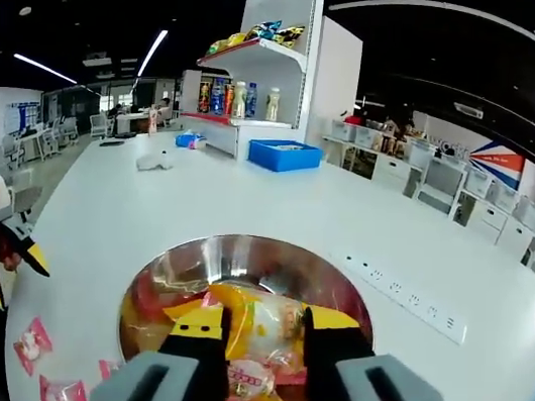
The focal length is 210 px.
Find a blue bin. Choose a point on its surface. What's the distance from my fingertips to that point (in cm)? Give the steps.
Where the fingertips would meet: pixel (284, 291), depth ≈ 12.8 cm
Blue bin: pixel (264, 154), depth ≈ 80.4 cm
Forward = object depth − fingertip depth = 80.4 − 12.8 = 67.6 cm
Right of the fingertips ≈ -1.8 cm
Down from the fingertips ≈ -25.1 cm
Distance = √(forward² + right² + down²) = √(67.6² + (-1.8)² + (-25.1)²) = 72.1 cm
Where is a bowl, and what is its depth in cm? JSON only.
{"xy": [270, 265], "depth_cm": 22.8}
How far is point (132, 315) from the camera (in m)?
0.13
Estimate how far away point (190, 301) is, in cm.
19.6
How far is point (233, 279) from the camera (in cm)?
21.8
